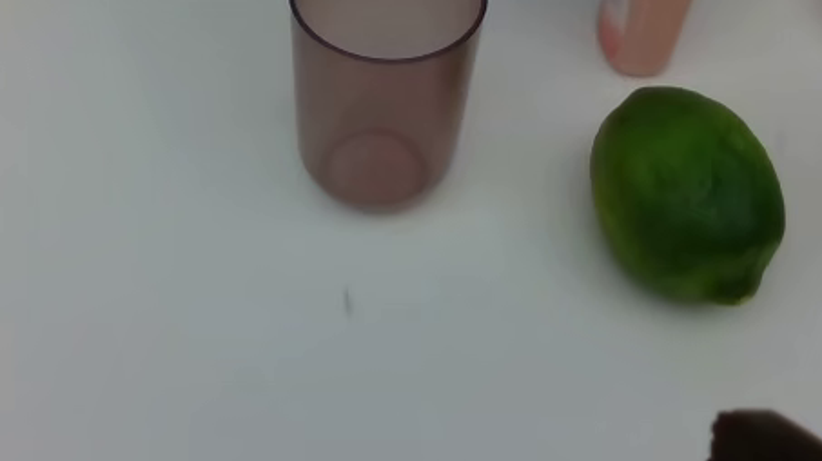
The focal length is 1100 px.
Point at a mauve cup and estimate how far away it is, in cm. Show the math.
Position in the image: (387, 4)
Edge pixels: (294, 69), (470, 69)
Size in pixels = 470 - 294 = 176 px
Real size ≈ 6.6 cm
Distance = focal length × real size / size in pixels = 1100 × 6.6 / 176 = 41.2 cm
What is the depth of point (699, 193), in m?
0.402
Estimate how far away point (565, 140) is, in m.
0.491
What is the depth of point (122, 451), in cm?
39.7
